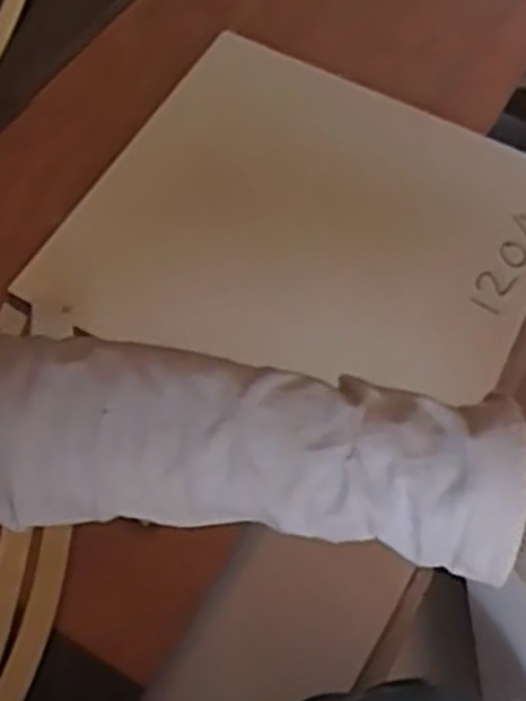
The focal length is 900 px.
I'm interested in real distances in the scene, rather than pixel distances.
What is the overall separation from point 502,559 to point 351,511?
0.06 meters

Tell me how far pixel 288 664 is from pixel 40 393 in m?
0.36

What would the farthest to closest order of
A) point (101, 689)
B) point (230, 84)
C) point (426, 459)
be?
1. point (230, 84)
2. point (101, 689)
3. point (426, 459)

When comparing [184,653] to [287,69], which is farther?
[287,69]

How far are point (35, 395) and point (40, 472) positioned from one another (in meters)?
0.03

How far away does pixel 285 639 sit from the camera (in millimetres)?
637

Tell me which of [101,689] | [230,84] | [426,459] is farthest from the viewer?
[230,84]

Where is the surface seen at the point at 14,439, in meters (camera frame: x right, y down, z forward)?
(-0.101, 0.036, 0.357)

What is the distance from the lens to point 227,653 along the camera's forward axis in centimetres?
63.4

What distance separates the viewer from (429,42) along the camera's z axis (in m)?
0.98

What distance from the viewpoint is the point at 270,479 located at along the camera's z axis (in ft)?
1.19

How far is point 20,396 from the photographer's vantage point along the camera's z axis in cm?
35.7

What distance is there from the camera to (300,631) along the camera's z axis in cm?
63.9

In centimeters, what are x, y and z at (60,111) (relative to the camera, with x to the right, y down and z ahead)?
(-20.5, -24.2, 89.8)

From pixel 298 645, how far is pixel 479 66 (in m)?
0.65

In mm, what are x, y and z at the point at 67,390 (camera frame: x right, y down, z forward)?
(-79, 16, 358)

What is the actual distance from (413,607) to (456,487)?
1.302 ft

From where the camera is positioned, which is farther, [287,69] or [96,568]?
[287,69]

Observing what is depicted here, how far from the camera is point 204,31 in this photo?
3.176 ft

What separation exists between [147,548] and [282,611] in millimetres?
110

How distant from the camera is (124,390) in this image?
36.0cm

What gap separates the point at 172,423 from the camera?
1.175 feet

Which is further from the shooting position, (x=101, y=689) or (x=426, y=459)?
(x=101, y=689)
